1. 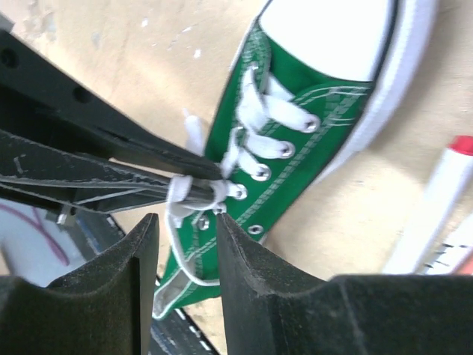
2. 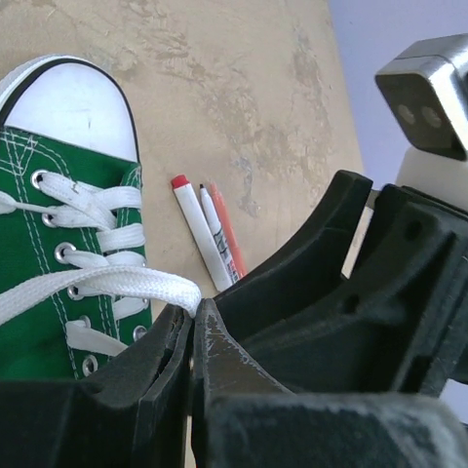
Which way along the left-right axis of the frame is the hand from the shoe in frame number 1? Left
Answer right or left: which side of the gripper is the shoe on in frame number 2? Left
